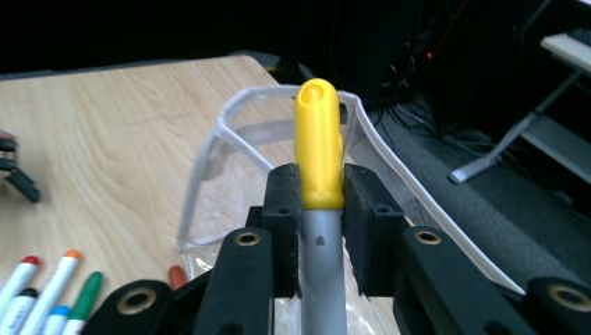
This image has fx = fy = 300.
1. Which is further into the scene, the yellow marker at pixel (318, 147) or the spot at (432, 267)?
It would be the yellow marker at pixel (318, 147).
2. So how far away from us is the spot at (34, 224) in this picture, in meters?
Looks like 0.336 m.
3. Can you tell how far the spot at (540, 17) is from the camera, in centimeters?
The depth is 135.0 cm.
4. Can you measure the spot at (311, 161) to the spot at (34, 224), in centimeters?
The distance is about 37.9 cm.
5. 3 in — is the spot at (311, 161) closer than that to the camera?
No
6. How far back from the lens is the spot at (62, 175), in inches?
About 15.1 in from the camera.
